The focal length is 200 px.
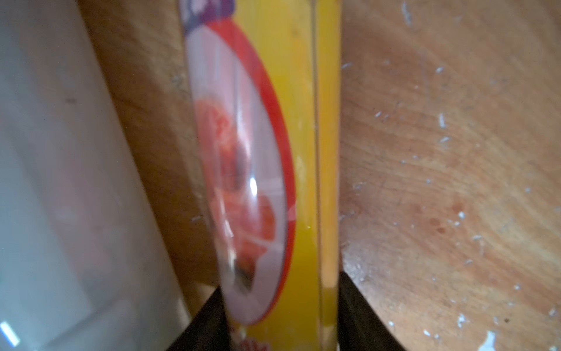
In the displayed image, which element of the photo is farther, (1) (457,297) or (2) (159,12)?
(1) (457,297)

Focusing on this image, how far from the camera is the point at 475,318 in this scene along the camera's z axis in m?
0.102

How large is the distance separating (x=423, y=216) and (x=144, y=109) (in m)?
0.124

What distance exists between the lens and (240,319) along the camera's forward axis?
0.199 ft

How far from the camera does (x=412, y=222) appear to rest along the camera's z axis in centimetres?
8.9

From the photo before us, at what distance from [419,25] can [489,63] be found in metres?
0.031

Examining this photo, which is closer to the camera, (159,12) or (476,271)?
(159,12)

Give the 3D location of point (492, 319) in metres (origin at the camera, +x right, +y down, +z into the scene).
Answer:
(0.110, 0.073, 0.103)

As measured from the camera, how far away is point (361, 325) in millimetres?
63

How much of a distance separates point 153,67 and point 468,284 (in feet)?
0.548

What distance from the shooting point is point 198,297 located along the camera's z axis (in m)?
0.097

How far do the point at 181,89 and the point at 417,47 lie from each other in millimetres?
88

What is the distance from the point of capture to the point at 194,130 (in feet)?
0.254

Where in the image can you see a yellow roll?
[304, 151]

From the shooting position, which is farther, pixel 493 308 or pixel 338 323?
pixel 493 308

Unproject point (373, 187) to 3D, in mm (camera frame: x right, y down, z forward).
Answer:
(39, 7, 84)

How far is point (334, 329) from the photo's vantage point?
0.230 feet

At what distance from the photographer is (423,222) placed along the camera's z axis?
8.9 cm
